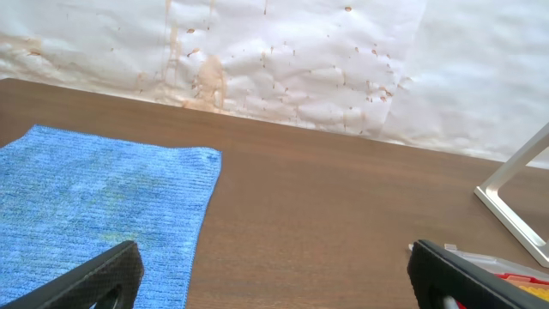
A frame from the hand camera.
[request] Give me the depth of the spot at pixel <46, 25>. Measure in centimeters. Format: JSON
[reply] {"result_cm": 54.4}
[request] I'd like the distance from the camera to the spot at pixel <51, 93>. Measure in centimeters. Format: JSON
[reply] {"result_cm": 56.2}
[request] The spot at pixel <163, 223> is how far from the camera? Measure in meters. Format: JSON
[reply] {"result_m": 0.317}
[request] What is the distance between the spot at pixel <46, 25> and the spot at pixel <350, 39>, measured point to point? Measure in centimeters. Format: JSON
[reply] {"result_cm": 60.1}
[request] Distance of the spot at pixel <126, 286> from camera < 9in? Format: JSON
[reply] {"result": true}
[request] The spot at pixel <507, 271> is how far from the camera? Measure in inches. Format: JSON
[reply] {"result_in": 13.6}
